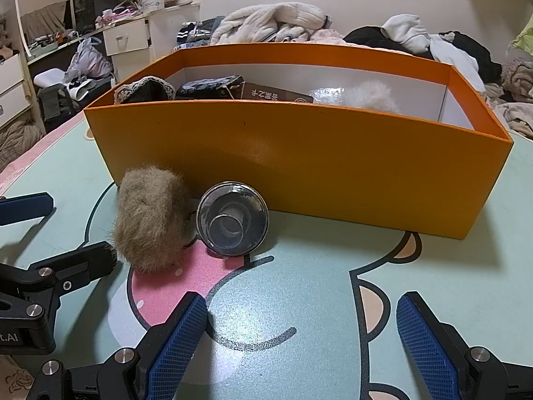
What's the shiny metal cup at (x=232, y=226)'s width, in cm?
3.4 cm

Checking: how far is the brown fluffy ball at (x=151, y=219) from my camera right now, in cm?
11.5 cm

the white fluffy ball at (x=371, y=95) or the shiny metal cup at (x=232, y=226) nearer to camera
The shiny metal cup

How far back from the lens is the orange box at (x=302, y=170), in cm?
13.2 cm

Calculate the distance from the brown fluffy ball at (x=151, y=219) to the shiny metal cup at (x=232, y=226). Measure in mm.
38 mm

